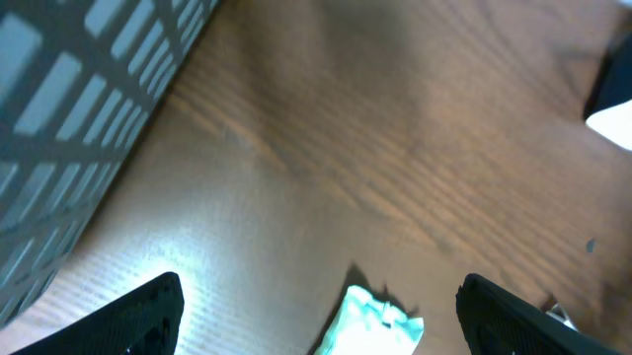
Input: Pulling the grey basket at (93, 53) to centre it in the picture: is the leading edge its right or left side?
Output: right
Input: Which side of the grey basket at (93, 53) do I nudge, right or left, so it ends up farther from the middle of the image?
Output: right
